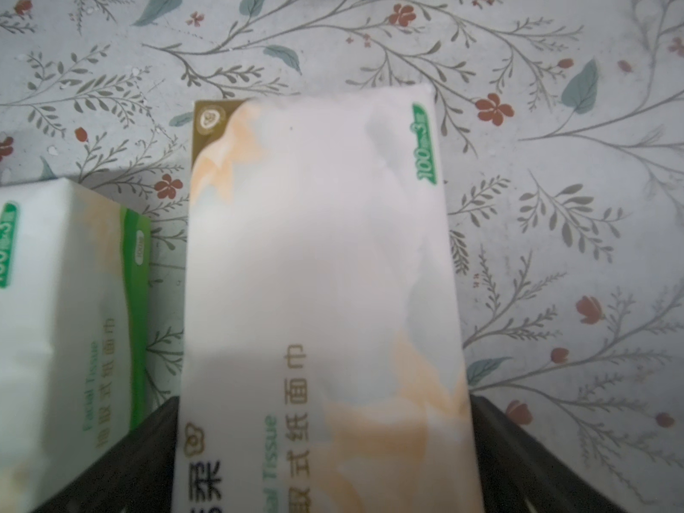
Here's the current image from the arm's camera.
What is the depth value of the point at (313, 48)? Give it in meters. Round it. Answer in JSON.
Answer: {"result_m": 0.17}
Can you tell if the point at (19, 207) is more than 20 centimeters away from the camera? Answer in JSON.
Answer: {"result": false}
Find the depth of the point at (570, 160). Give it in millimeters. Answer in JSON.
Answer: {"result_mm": 156}
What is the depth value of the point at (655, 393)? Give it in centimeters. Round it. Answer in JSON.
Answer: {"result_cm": 14}
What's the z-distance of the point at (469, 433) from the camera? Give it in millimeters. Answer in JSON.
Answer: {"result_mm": 87}
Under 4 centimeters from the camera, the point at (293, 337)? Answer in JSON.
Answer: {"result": false}
